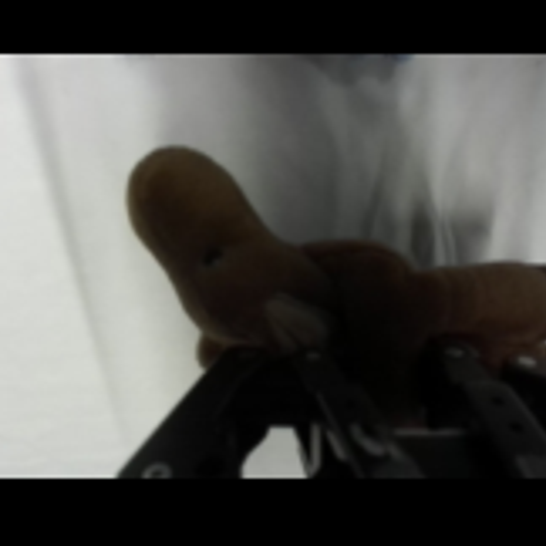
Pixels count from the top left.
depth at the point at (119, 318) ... 24 centimeters
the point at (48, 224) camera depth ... 22 centimeters
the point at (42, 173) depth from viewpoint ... 21 centimeters
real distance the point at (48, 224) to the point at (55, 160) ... 3 centimeters
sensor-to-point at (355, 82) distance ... 19 centimeters
